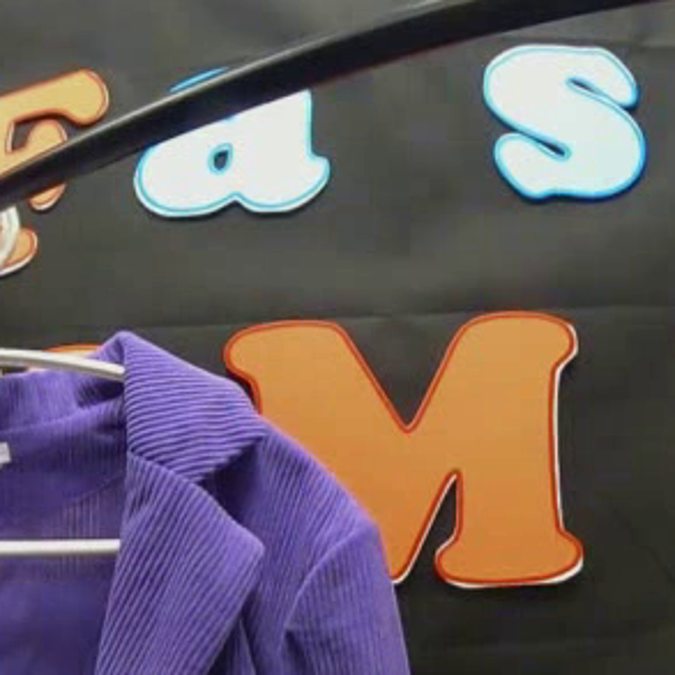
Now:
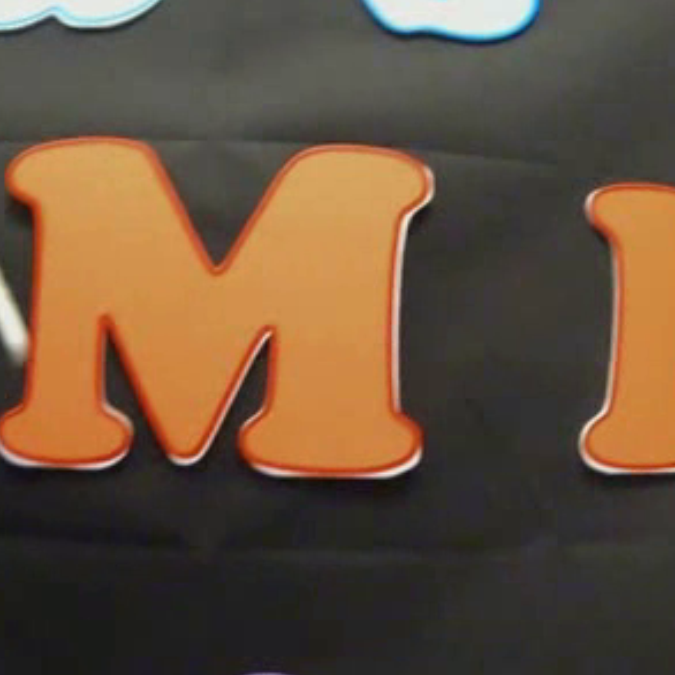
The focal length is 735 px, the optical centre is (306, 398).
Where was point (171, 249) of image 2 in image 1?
[369, 413]
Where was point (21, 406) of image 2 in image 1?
hidden
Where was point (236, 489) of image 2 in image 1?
[437, 600]
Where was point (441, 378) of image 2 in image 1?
[595, 499]
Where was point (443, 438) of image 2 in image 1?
[600, 547]
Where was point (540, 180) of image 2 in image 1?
[664, 321]
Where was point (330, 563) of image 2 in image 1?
[518, 655]
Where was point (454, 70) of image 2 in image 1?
[584, 226]
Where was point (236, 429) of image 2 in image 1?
[432, 554]
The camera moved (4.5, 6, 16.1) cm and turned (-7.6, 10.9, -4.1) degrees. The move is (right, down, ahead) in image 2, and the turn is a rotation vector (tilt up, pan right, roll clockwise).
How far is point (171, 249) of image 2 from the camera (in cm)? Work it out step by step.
In image 1: (369, 413)
Lens distortion: too large to triangulate
Estimated depth ≈ 66.9 cm
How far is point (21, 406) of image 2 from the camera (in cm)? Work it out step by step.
In image 1: hidden, so can't triangulate
Estimated depth ≈ 65.5 cm
